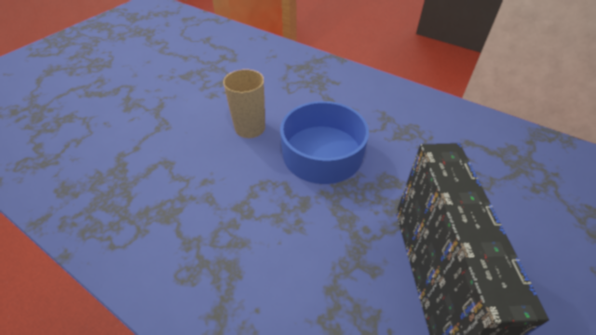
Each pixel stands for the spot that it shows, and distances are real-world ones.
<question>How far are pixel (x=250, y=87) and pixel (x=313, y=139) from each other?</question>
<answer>about 13.3cm</answer>
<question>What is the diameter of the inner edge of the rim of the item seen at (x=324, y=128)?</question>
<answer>about 12.2cm</answer>
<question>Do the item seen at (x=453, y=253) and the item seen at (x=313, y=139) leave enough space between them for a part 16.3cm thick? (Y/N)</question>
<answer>N</answer>
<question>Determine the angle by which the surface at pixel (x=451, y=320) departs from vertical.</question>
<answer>about 0 degrees</answer>
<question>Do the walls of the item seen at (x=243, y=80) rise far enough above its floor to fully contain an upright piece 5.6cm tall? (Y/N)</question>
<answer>Y</answer>
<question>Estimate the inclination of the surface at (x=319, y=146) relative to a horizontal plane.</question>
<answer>about 0 degrees</answer>
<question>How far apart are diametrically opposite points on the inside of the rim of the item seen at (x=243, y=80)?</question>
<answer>about 5.8cm</answer>
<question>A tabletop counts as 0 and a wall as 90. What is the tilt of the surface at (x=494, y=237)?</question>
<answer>about 0 degrees</answer>
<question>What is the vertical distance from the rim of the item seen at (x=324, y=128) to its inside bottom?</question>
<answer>about 4.9cm</answer>
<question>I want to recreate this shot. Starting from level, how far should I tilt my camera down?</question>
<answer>about 48 degrees</answer>
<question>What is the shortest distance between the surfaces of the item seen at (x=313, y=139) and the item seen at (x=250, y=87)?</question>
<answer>about 4.1cm</answer>
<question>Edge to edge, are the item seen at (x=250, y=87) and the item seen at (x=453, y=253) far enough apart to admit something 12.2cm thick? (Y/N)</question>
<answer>Y</answer>
